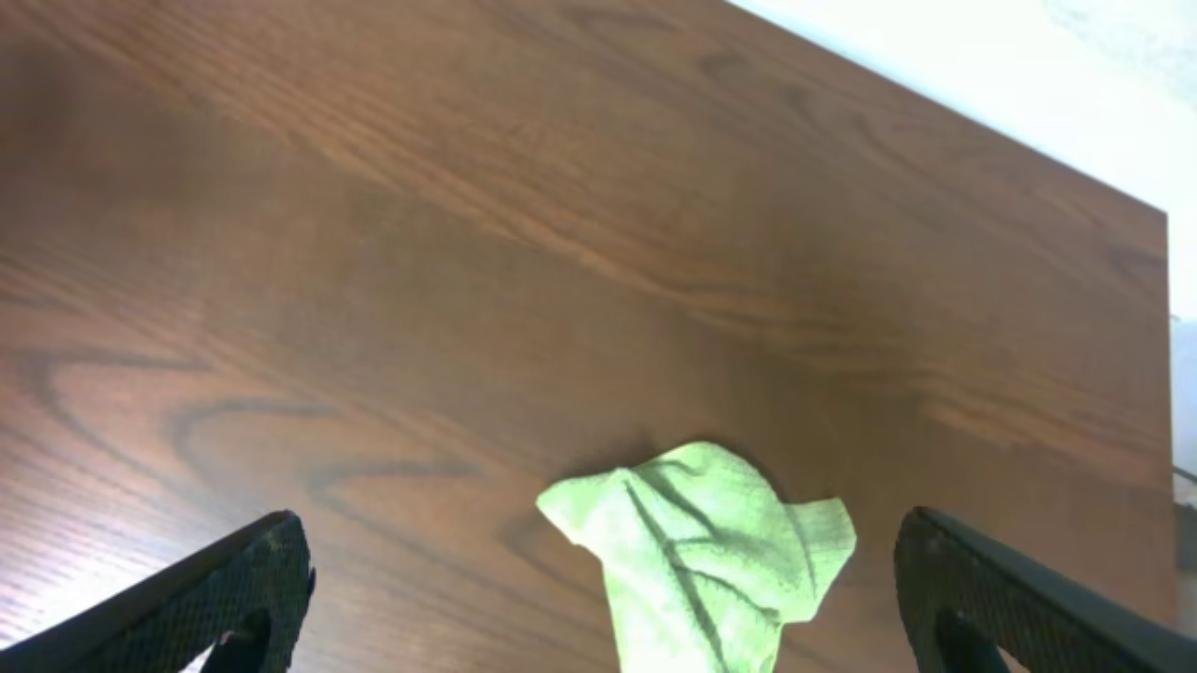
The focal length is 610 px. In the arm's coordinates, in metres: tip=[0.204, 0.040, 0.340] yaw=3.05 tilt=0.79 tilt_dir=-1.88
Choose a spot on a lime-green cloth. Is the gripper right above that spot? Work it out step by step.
Lime-green cloth: pixel (724, 559)
Going straight down, the gripper lands at: (486, 550)
Offset right in the image ~ 0.155 m
Offset up in the image ~ -0.005 m
Image right, in the arm's axes = (cos(yaw), sin(yaw)) = (cos(3.05), sin(3.05)) = (-0.996, 0.091)
Image up, in the arm's axes = (-sin(yaw), cos(yaw)) = (-0.091, -0.996)
Move = offset right * image right + offset up * image up = 0.155 * (-0.996, 0.091) + (-0.005) * (-0.091, -0.996) = (-0.154, 0.019) m
Target = tip + move = (0.204, 0.040) + (-0.154, 0.019) = (0.050, 0.059) m
Length of the move = sqrt((-0.154)**2 + 0.019**2) = 0.155 m
Lined up (within 0.02 m)? 0.155 >= 0.02, so no
